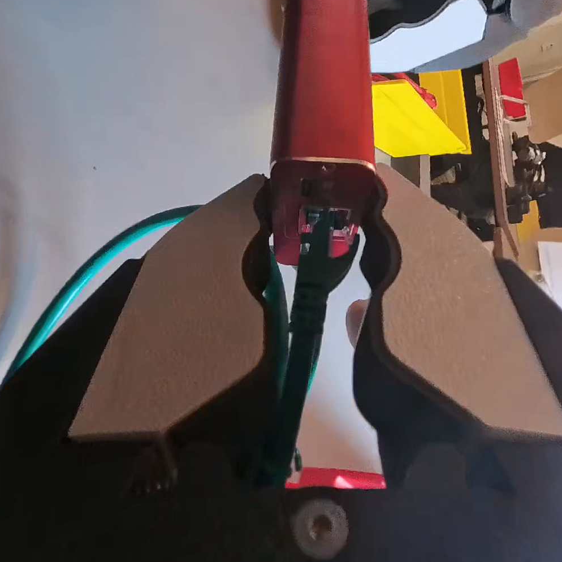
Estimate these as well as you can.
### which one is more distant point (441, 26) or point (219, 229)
point (441, 26)

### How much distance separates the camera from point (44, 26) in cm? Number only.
19.7

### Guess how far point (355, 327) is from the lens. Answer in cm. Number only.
41.3

